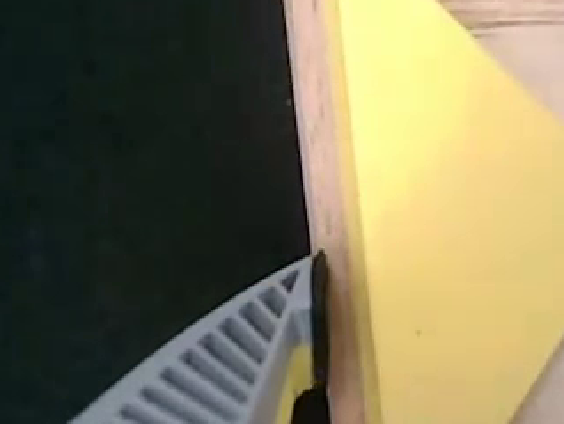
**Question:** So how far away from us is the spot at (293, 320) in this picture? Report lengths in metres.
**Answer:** 0.114

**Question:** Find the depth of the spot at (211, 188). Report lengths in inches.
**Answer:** 5.0

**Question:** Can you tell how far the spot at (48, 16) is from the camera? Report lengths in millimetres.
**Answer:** 123

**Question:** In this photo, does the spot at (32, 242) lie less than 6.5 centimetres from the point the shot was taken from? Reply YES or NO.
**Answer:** NO

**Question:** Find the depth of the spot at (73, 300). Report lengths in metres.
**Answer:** 0.127

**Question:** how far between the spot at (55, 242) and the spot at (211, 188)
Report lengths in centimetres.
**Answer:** 2.4

